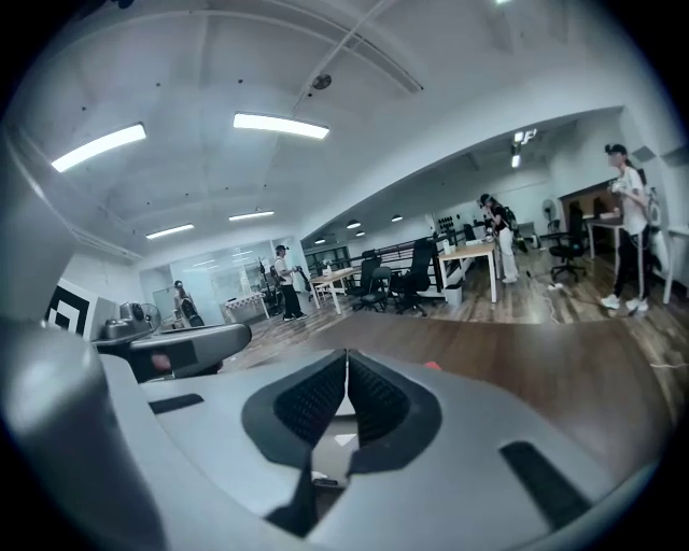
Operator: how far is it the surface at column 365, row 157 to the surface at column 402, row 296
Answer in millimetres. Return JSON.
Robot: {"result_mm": 2701}
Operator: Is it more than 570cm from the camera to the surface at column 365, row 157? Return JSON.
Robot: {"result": false}
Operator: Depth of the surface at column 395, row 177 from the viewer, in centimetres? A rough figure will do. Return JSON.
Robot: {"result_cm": 244}
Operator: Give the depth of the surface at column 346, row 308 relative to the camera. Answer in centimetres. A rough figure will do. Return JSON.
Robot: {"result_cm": 344}
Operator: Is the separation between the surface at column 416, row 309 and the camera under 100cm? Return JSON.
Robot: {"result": false}
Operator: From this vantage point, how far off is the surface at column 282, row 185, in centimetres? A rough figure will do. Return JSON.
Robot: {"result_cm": 412}
